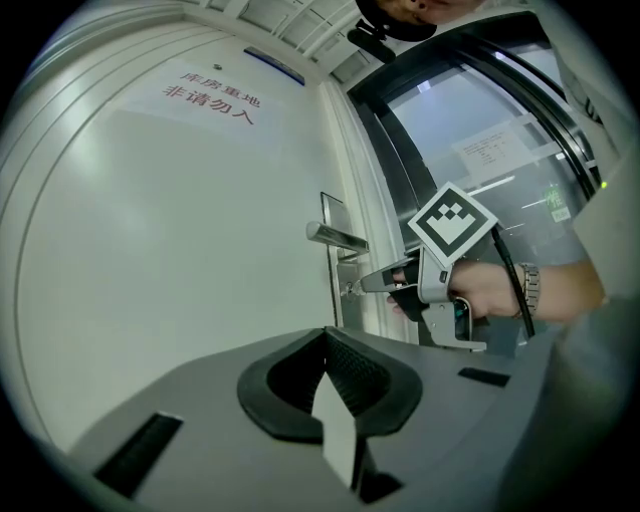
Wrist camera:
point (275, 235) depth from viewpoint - 21 cm.
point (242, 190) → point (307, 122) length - 33 cm.
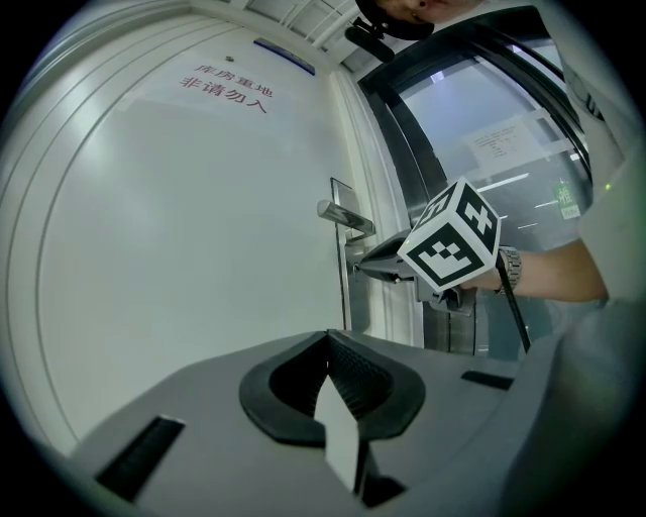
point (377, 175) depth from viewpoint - 38 cm.
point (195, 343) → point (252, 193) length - 20 cm.
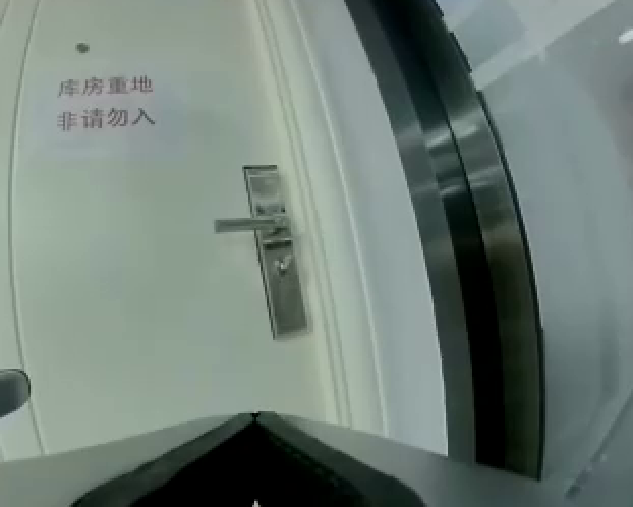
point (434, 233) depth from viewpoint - 70 cm.
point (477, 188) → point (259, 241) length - 53 cm.
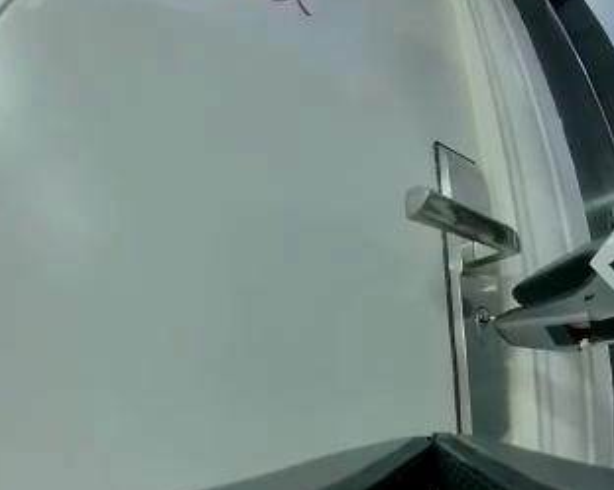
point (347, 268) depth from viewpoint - 22 cm.
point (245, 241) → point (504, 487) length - 19 cm.
